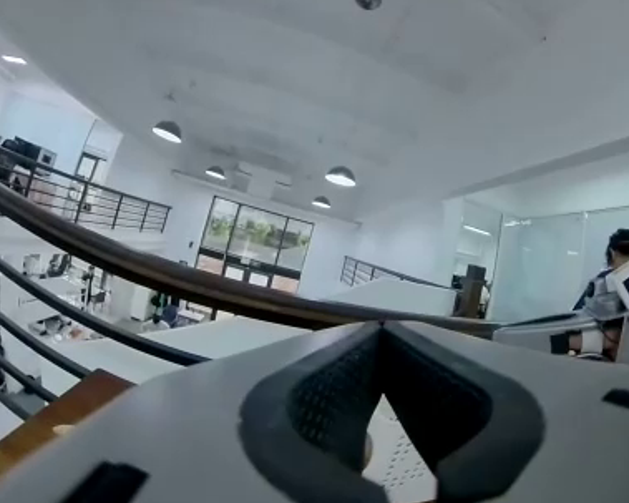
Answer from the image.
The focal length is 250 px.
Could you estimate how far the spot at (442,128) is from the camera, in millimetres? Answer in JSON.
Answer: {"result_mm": 3136}
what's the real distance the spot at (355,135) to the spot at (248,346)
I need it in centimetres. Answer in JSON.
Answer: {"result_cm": 419.9}
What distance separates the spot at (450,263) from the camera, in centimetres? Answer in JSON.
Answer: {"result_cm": 334.4}
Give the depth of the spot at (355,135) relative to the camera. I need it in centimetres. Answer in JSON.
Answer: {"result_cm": 461.6}
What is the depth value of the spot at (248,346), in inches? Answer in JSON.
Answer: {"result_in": 81.2}
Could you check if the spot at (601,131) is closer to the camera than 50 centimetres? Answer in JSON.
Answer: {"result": false}
